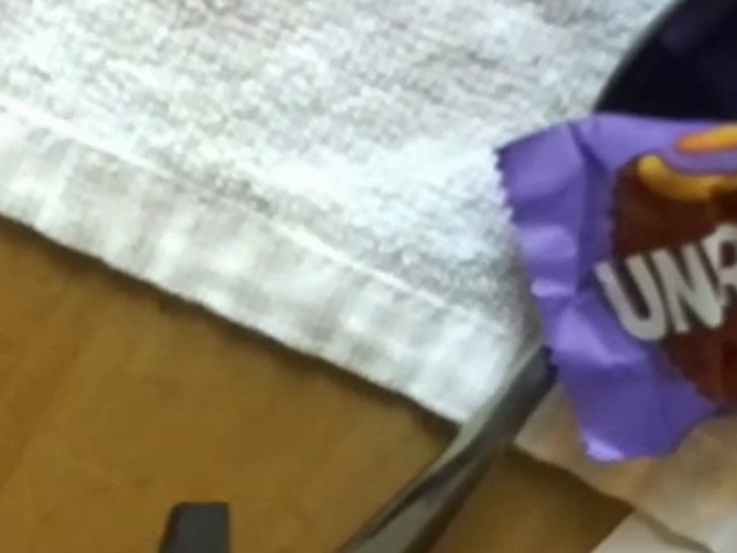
Find the distance between the surface at 522,265 and the camera. [cm]
18
Assess if the surface at 606,190 is at a larger distance from the camera than the surface at 381,408.
No
Tell me: the surface at 719,333 or the surface at 412,236, which is nearer the camera?
surface at 719,333
Is the surface at 500,2 at less than 11 centimeters from the camera?
No
Give me the range from the camera to the surface at 381,67. [cm]
18
